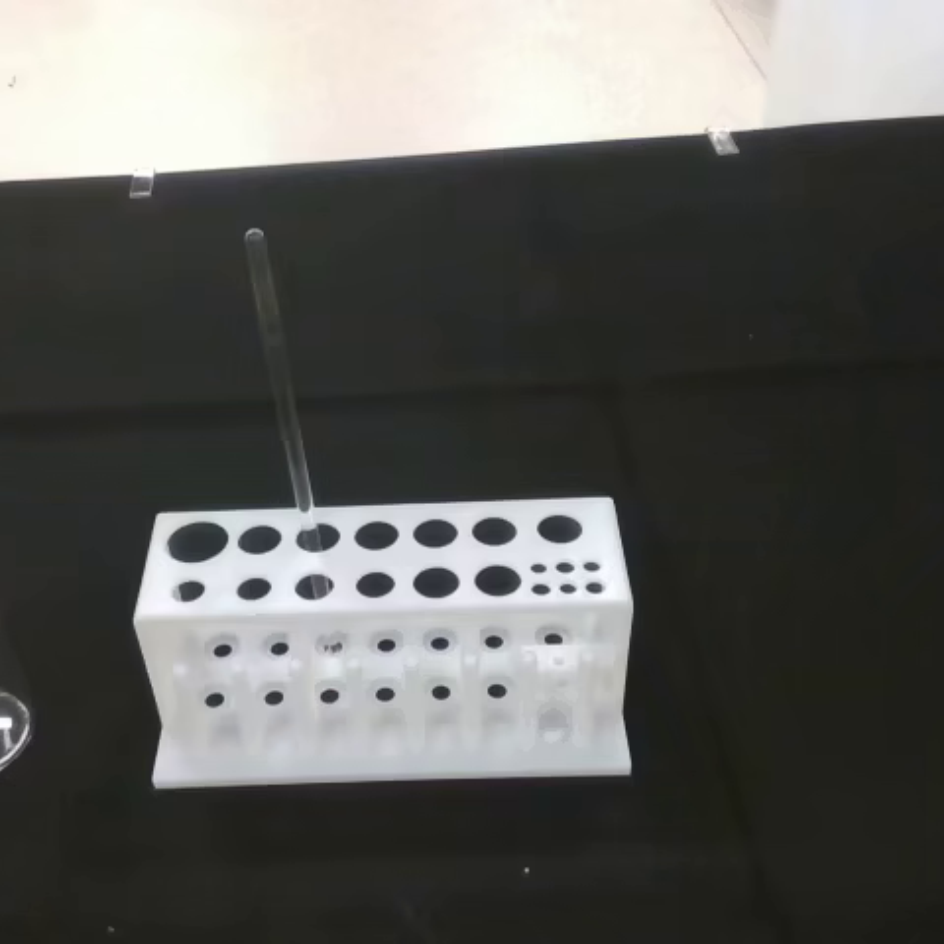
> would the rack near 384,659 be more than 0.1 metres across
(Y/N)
Y
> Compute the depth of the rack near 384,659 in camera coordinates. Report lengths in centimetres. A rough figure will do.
about 56 centimetres
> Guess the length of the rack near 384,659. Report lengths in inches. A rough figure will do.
about 9 inches
